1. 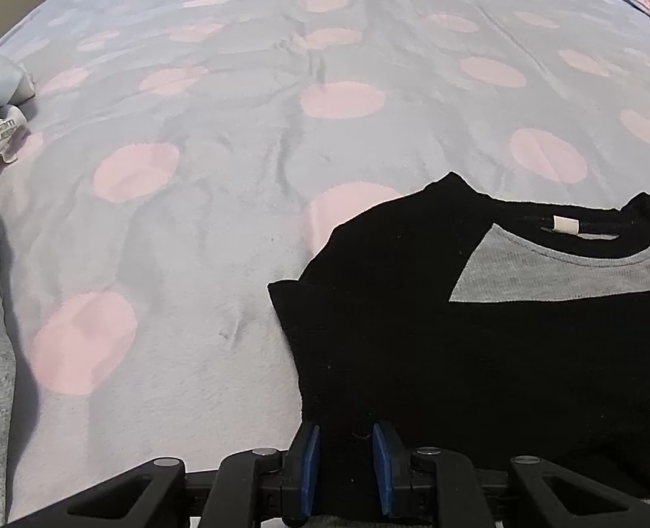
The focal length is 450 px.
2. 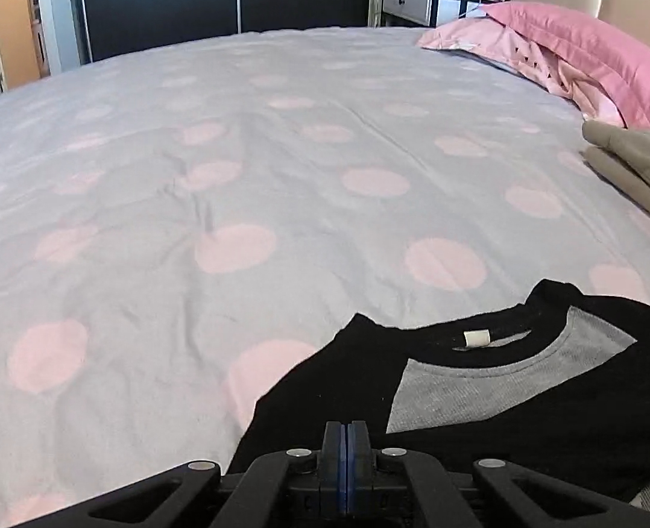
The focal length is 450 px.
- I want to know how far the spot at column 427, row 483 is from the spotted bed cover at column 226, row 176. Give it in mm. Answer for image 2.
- approx 454 millimeters
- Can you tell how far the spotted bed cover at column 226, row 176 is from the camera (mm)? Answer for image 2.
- Somewhere near 492 millimeters.
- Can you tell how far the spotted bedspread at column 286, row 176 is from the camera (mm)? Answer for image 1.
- 310 millimeters, roughly.
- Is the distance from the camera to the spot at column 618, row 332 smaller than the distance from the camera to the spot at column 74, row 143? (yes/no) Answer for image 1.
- yes
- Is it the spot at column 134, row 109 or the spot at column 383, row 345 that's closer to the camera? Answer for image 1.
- The spot at column 383, row 345 is closest.
